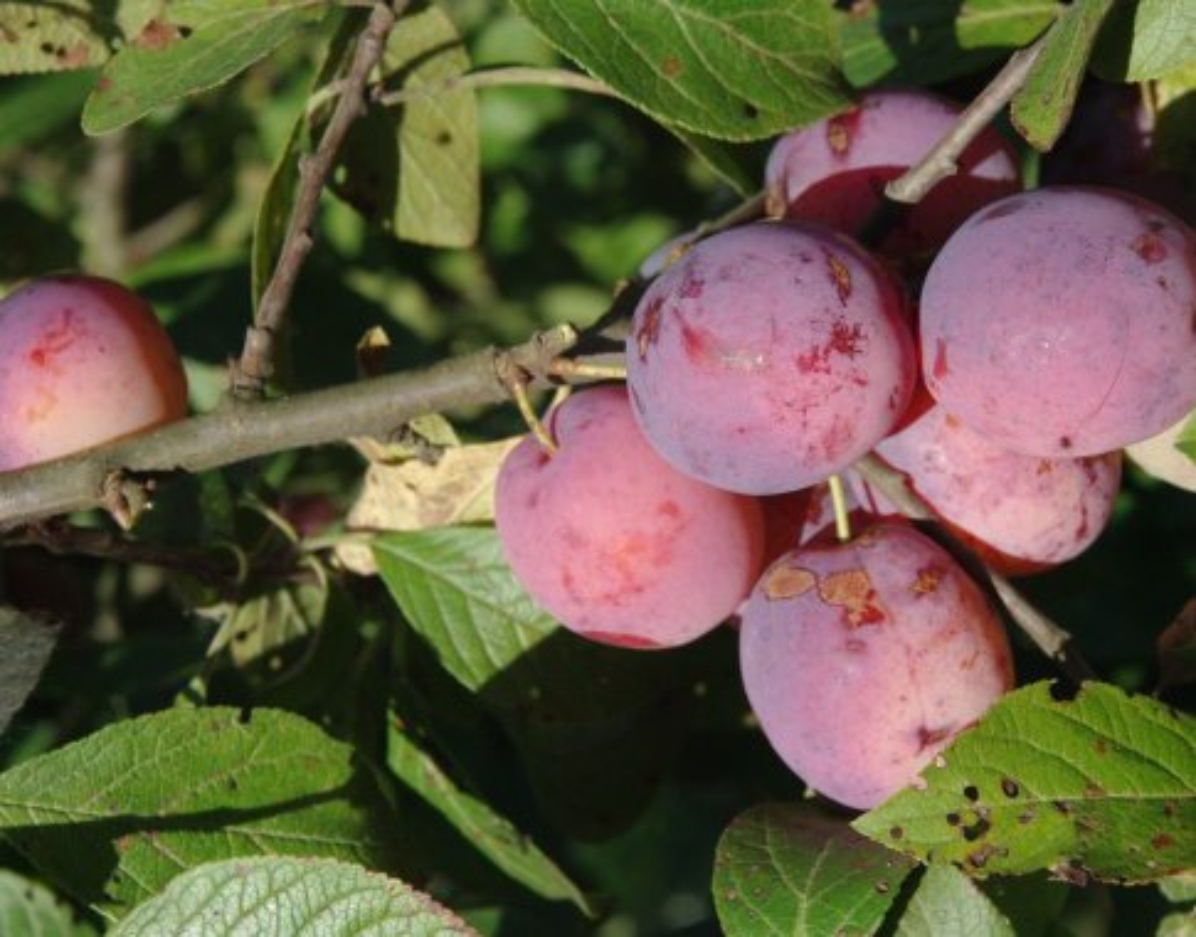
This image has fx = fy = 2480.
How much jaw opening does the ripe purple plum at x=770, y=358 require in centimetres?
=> 3.2 cm
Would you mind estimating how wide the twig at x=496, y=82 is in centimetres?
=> 0.2 cm
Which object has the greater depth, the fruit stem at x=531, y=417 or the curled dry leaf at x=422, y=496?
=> The curled dry leaf
